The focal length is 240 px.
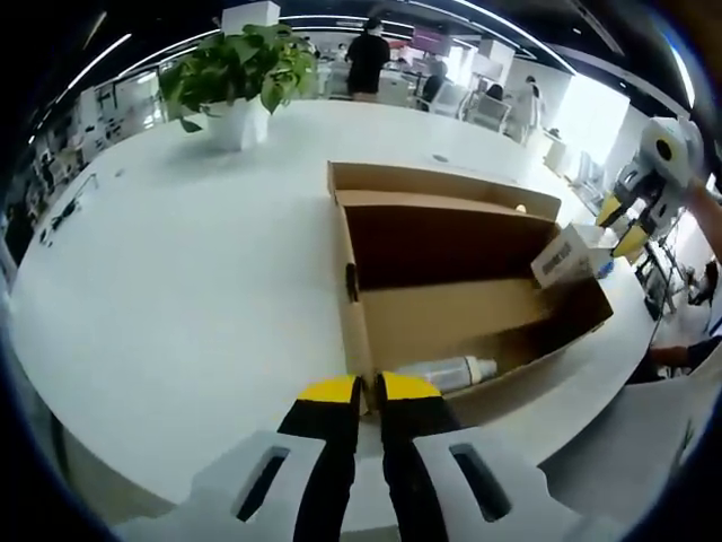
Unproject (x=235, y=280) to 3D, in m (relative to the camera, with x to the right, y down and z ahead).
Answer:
(-0.146, 0.013, 0.229)

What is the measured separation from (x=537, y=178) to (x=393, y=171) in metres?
0.64

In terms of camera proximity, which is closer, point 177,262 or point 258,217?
point 177,262

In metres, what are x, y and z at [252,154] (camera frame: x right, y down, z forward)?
(-0.251, -0.245, 0.422)

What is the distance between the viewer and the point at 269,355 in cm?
18.7

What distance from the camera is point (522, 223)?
0.794ft

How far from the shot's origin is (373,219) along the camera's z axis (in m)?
0.20

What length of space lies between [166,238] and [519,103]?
13.559 ft

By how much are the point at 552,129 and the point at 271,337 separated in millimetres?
5208

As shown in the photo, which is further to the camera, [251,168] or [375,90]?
[375,90]

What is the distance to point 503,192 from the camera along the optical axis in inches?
13.97

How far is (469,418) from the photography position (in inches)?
6.75

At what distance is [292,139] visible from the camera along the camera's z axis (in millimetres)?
486

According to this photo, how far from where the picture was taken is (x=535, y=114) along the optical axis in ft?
7.60

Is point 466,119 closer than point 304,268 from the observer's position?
No

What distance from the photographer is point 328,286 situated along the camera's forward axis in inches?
9.60

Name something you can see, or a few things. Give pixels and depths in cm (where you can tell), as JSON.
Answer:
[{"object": "white table", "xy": [169, 281], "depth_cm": 21.0}, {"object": "potted plant", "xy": [231, 79]}]

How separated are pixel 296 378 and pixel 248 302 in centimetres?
9.2
